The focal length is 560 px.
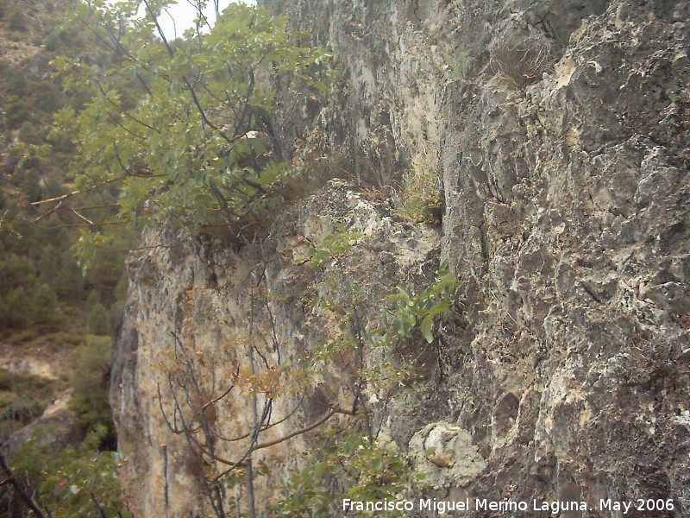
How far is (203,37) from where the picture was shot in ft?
14.9

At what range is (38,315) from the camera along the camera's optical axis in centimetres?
1552

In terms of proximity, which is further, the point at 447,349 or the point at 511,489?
the point at 447,349

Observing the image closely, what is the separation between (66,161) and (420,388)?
18932mm

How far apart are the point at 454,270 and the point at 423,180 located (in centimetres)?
87

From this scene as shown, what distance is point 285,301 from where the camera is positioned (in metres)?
4.58

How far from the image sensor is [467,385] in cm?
285

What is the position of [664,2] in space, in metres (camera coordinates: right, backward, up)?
(1.25, -2.19, 1.01)

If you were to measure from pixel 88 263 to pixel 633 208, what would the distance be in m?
4.68

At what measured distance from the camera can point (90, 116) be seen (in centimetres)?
522

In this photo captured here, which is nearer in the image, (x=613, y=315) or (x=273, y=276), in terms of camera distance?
(x=613, y=315)

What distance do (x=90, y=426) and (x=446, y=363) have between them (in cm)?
1098

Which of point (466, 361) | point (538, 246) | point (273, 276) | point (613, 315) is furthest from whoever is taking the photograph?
point (273, 276)

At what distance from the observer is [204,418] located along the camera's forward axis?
240cm

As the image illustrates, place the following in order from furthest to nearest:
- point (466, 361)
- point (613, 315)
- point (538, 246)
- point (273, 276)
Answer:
point (273, 276), point (466, 361), point (538, 246), point (613, 315)

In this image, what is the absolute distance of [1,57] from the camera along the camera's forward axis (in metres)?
22.4

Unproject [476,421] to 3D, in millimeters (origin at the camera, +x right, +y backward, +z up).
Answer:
(637, -2703, -787)

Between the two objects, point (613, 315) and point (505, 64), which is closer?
point (613, 315)

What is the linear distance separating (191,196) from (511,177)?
2855 millimetres

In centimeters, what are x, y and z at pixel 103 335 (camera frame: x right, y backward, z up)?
(-668, -1541, -211)

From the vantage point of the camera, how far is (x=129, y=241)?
46.5 ft

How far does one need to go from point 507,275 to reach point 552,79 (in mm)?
912

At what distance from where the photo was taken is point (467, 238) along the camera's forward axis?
9.63ft
